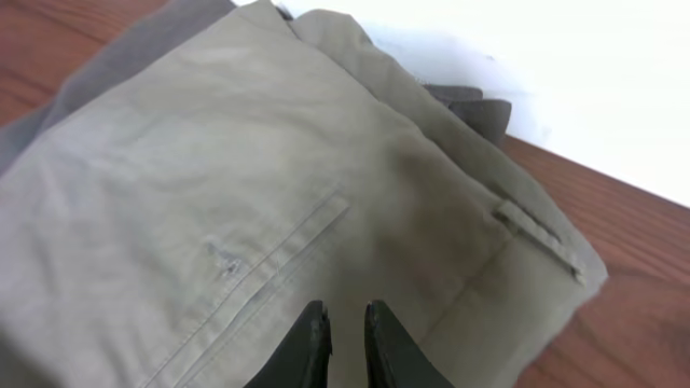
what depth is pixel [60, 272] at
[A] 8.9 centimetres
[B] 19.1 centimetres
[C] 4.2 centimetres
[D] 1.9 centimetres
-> [B]
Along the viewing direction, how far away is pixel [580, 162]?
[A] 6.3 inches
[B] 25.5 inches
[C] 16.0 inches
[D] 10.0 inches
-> [D]
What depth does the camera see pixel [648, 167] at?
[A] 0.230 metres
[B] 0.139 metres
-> [A]
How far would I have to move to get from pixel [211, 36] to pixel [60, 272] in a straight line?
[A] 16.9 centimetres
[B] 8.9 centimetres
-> [A]
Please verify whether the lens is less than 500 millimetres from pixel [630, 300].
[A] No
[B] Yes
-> [B]
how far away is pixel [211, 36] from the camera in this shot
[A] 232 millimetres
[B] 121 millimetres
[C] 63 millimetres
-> [A]
